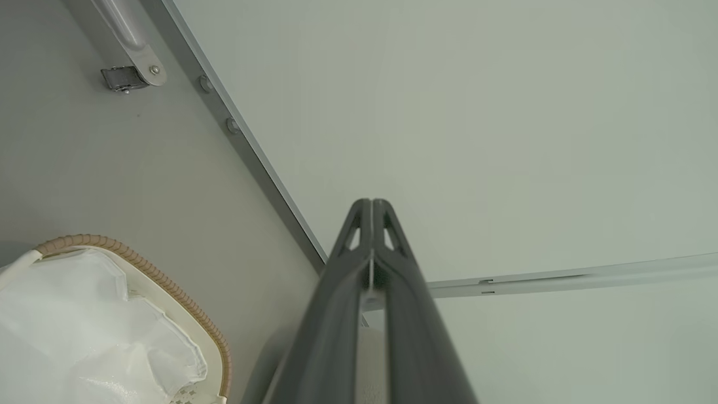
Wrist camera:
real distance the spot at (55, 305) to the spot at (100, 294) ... 4 centimetres
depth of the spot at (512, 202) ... 68 centimetres
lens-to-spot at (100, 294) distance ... 36 centimetres
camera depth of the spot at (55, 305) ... 33 centimetres
